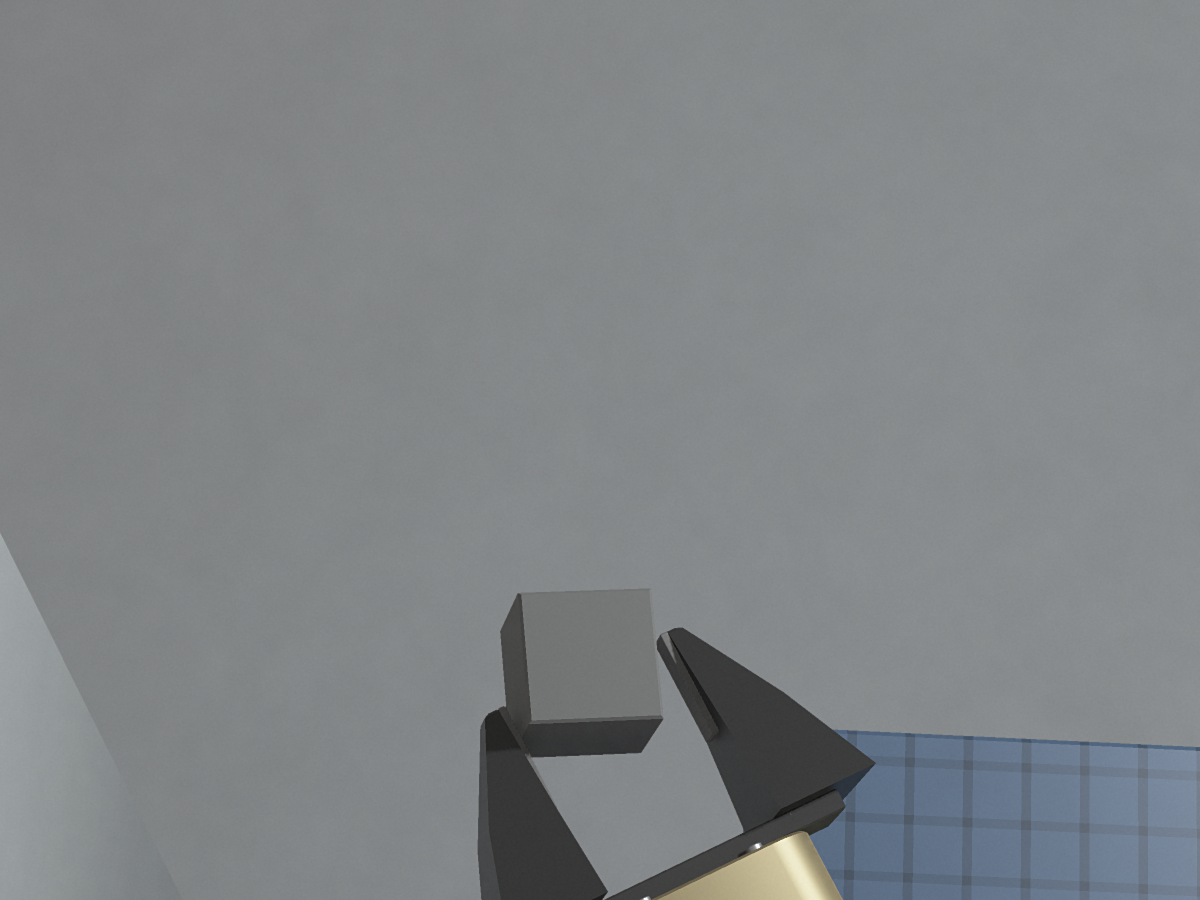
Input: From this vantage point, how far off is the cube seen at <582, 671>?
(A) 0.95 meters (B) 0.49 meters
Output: A
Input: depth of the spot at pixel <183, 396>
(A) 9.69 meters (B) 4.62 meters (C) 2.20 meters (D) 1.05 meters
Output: C
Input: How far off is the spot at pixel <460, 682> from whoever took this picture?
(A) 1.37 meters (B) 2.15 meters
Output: B
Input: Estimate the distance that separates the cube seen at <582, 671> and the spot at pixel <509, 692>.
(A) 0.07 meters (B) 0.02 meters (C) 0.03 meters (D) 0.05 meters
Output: C
